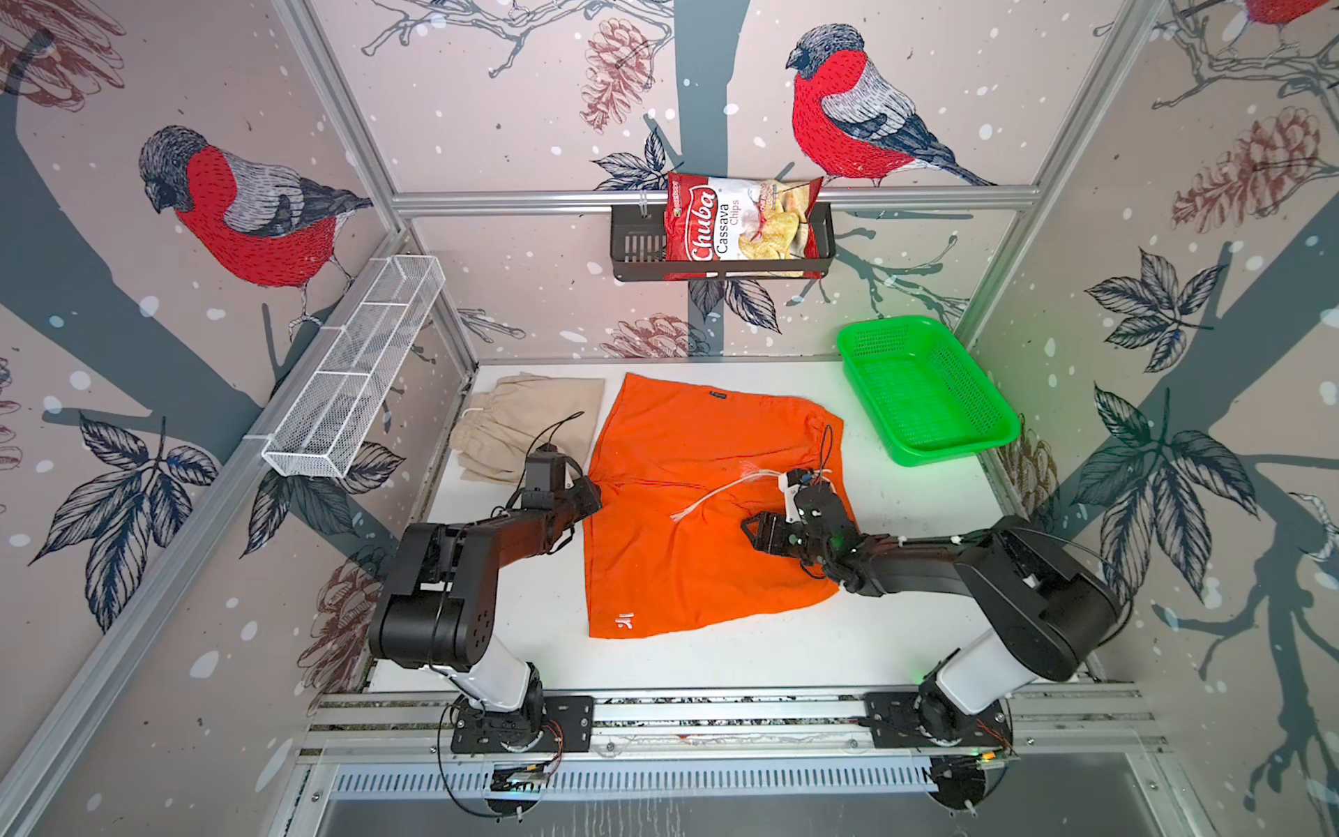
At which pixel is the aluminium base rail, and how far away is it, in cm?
(784, 741), 73.3 cm
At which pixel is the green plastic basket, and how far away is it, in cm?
(905, 375), 120.1 cm
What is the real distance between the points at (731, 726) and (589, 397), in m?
0.677
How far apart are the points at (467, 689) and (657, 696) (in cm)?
33.3
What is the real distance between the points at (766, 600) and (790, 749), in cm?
21.0
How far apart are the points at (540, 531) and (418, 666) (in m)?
0.231
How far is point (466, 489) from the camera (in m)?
1.017
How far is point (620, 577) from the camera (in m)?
0.892
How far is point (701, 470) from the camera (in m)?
1.014
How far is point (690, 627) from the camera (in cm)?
83.4
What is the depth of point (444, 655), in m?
0.453
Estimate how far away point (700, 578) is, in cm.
89.0
